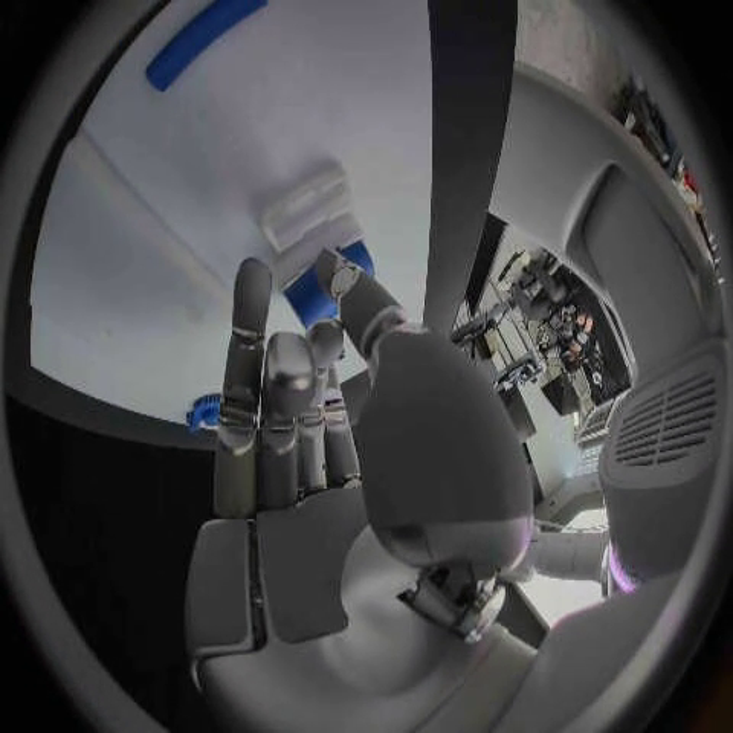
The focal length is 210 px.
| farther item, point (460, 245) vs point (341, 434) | point (460, 245) |
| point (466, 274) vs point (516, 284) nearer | point (466, 274) |
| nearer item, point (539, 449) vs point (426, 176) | point (426, 176) |
